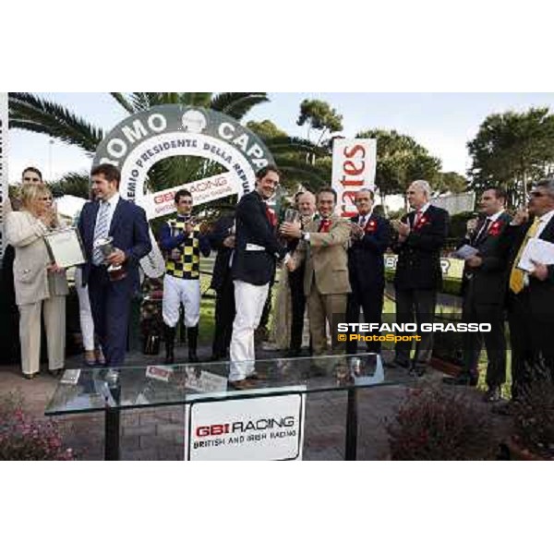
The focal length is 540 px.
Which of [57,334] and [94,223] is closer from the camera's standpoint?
[94,223]

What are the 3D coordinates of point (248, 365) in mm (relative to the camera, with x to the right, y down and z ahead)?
(-176, 553, 3363)

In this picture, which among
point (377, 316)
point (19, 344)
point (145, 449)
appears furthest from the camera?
point (19, 344)

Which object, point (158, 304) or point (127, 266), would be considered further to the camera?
point (158, 304)

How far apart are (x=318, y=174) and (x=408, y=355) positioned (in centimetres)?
231

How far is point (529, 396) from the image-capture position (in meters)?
3.13

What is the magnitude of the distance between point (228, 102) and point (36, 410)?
295 centimetres

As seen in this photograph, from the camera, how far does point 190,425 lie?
275cm

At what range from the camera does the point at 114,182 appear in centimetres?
370

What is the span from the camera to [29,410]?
3680 mm

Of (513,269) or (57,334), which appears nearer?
(513,269)

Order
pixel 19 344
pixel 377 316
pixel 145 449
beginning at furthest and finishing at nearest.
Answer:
pixel 19 344, pixel 377 316, pixel 145 449

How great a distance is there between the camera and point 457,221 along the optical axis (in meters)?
4.15

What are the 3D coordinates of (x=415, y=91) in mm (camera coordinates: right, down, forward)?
(807, -1083, 3139)

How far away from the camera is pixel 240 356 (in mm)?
3885

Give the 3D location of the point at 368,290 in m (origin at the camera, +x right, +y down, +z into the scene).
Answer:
(0.70, 0.10, 4.07)

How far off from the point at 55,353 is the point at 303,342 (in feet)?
6.95

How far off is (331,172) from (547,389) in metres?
2.61

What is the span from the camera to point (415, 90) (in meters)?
3.10

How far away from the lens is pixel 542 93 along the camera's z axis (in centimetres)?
311

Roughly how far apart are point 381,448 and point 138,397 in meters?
1.52

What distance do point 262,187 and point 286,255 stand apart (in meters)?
0.75

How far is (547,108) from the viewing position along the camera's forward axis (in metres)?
3.27
